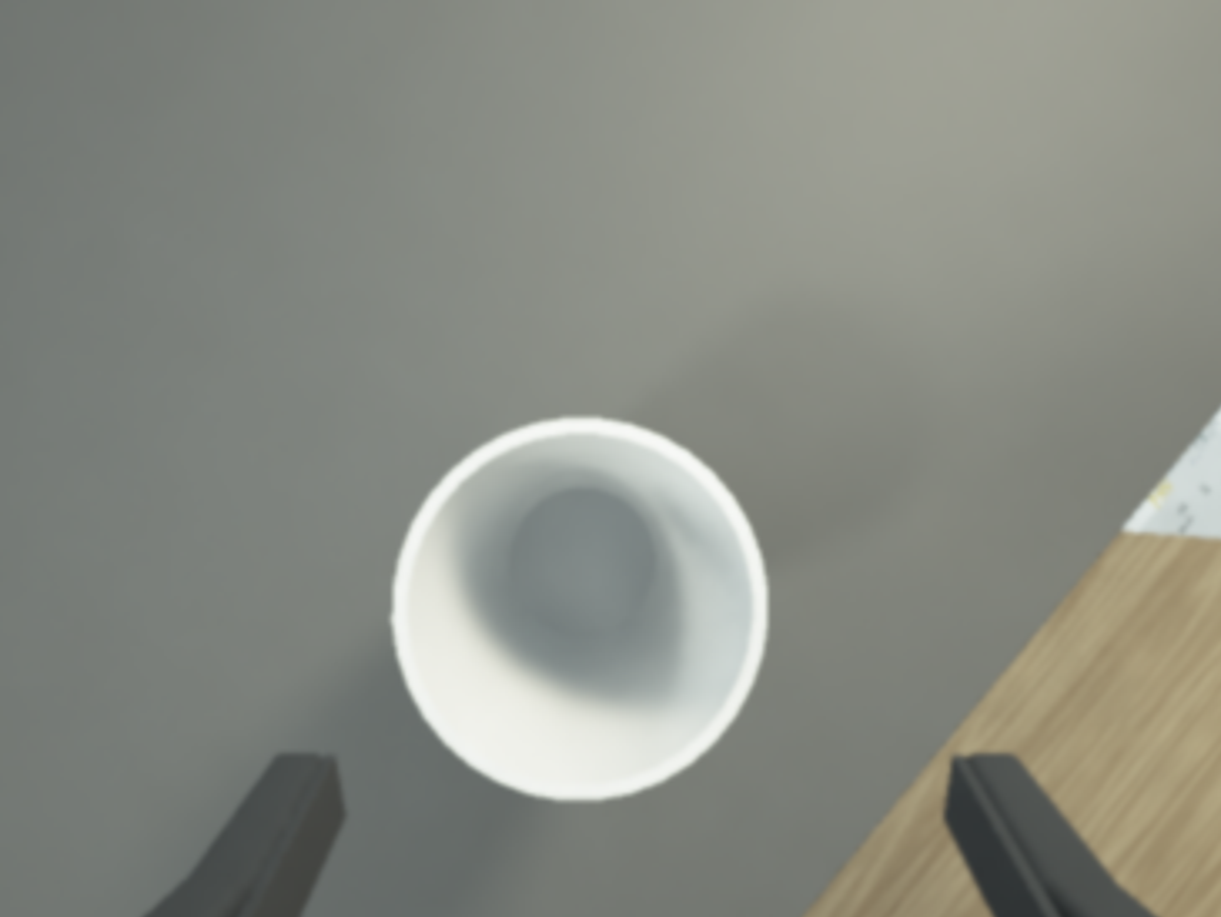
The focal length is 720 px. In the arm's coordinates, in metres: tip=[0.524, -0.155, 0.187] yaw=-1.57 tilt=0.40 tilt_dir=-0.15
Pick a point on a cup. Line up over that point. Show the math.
Cup: at (580, 610)
Spot straight below the gripper: (610, 627)
Gap right in the image ≈ -0.011 m
Gap up in the image ≈ 0.006 m
Image right, in the arm's axes = (cos(yaw), sin(yaw)) = (cos(-1.57), sin(-1.57)) = (0.001, -1.000)
Image up, in the arm's axes = (-sin(yaw), cos(yaw)) = (1.000, 0.001)
Move = gap right * image right + gap up * image up = -0.011 * (0.001, -1.000) + 0.006 * (1.000, 0.001) = (0.006, 0.011) m
Target = tip + move = (0.524, -0.155) + (0.006, 0.011) = (0.530, -0.144) m
Length of the move = sqrt(0.006^2 + 0.011^2) = 0.013 m
Lined up already (within 0.02 m)? 0.013 < 0.02, so yes
